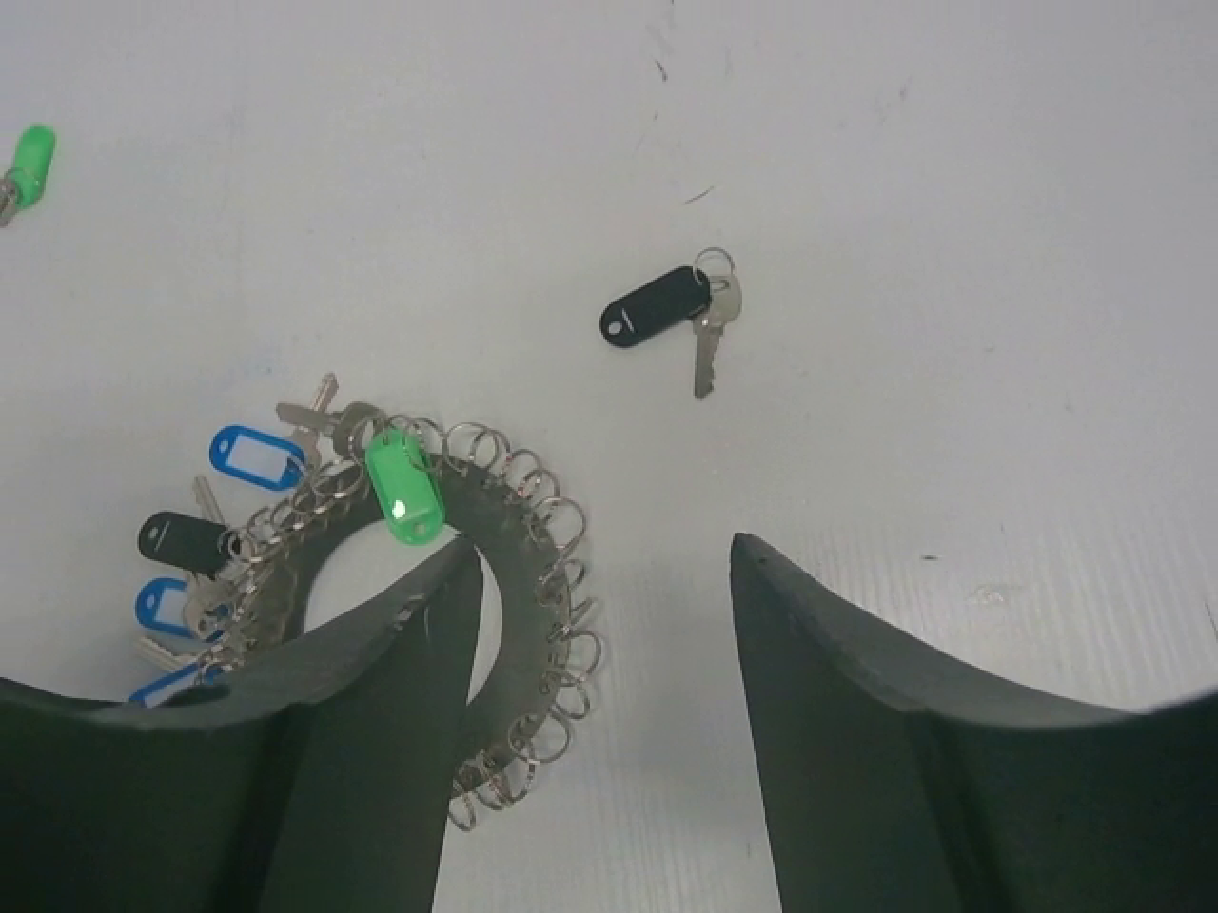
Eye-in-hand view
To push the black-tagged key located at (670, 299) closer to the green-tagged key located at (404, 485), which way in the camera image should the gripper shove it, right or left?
left
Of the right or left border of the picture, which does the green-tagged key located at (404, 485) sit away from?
right
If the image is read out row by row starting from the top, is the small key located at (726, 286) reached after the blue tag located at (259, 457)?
no
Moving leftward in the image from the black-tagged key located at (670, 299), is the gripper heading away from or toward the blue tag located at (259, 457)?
toward
